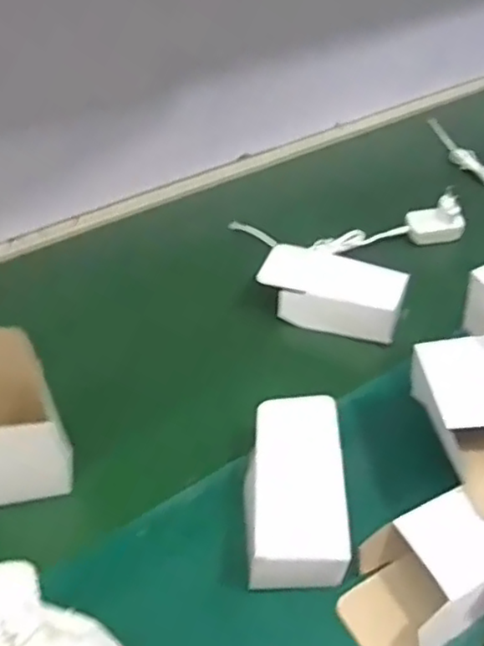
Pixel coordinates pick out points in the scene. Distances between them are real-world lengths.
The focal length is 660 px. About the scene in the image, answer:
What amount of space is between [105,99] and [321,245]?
12.17 inches

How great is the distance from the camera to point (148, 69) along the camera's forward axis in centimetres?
79.8

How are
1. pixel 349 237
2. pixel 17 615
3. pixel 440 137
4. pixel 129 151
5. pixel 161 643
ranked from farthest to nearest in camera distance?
pixel 440 137 > pixel 129 151 > pixel 349 237 > pixel 161 643 > pixel 17 615

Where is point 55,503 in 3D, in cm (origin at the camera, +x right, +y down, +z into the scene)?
(-15.2, 14.7, 55.1)

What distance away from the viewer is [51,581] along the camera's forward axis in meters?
0.48

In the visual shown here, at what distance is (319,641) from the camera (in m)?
0.47

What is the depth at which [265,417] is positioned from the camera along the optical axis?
0.53 metres

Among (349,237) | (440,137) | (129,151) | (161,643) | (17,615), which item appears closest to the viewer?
(17,615)

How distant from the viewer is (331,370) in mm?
665

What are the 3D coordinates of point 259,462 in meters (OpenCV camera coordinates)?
(0.014, 0.105, 0.497)

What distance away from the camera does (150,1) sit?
73.8cm

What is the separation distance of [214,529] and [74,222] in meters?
0.47

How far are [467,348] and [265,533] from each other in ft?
0.72

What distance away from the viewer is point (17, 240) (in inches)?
31.73

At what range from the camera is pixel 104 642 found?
0.40m

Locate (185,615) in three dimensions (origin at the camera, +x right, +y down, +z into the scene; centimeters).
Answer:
(-4.0, 20.8, 47.7)

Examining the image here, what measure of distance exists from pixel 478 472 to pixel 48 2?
60.0 centimetres

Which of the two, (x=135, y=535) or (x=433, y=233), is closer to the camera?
(x=135, y=535)

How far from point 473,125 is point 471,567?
1.44 metres

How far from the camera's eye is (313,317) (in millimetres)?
664

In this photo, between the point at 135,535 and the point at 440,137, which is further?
the point at 440,137

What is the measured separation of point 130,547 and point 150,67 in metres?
0.56
